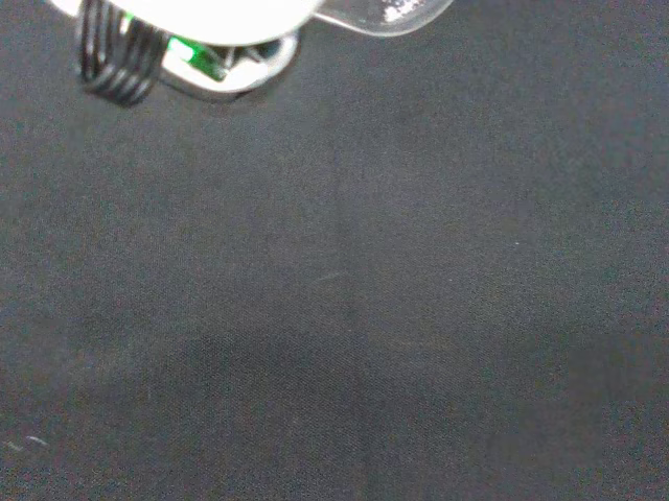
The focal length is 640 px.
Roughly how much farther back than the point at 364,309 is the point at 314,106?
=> 34 millimetres
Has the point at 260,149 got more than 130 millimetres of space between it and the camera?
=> yep
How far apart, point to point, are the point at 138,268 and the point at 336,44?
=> 128 millimetres
